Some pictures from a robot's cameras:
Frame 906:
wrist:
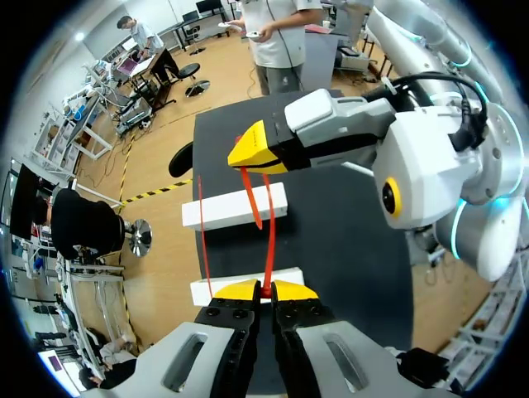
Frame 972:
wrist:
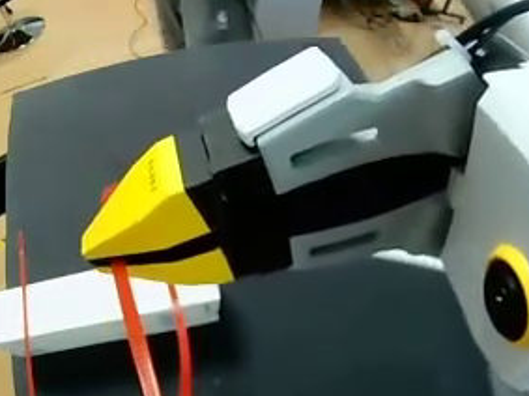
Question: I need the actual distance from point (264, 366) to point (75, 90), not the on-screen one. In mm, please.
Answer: 595 millimetres

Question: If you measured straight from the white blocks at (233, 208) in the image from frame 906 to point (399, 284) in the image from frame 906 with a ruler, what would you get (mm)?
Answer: 582 millimetres

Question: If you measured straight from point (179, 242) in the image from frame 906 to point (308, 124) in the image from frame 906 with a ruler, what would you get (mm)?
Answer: 1500 millimetres

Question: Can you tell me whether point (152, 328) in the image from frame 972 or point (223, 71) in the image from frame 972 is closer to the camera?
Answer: point (152, 328) in the image from frame 972

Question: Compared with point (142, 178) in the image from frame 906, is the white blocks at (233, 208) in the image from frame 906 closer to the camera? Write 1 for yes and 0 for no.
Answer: 1

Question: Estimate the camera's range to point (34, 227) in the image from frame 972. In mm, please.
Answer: 534 millimetres

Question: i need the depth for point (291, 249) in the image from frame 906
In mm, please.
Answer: 495 millimetres

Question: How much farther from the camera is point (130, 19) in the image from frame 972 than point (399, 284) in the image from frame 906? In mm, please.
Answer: 1581 millimetres

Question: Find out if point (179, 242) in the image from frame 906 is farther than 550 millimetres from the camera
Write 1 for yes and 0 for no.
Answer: 1

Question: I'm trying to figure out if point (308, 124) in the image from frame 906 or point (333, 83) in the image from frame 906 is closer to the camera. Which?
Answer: point (308, 124) in the image from frame 906

